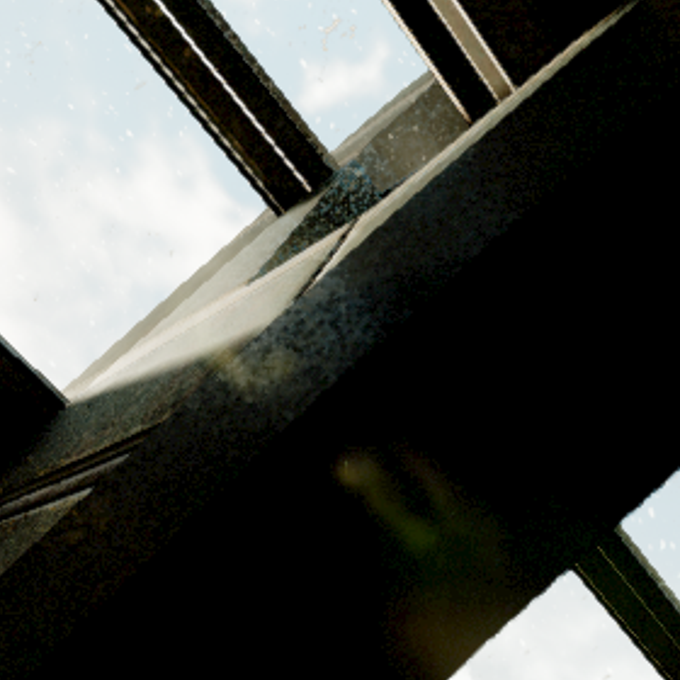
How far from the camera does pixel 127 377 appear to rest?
50.9 inches

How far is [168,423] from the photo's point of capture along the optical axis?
799mm

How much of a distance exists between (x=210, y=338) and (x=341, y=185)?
483 mm

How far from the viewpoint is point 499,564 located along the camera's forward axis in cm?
65

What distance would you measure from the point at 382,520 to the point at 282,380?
0.49 feet

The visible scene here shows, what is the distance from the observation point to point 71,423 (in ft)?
4.34

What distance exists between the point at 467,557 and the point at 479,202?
0.30m

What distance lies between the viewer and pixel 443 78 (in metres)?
1.29

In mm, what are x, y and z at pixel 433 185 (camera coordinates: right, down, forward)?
(96, -156, 825)

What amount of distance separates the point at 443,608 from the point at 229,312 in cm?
59

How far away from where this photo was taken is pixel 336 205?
54.8 inches

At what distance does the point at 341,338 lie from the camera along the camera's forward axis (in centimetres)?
66

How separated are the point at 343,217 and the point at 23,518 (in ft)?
2.42

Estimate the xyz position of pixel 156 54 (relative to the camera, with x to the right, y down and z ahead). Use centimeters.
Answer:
(-33, -51, 145)

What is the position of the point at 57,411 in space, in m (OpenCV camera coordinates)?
(-0.58, 0.15, 1.56)

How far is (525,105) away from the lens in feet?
2.70

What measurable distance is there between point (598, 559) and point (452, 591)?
136 centimetres

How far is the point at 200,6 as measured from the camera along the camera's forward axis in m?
1.39
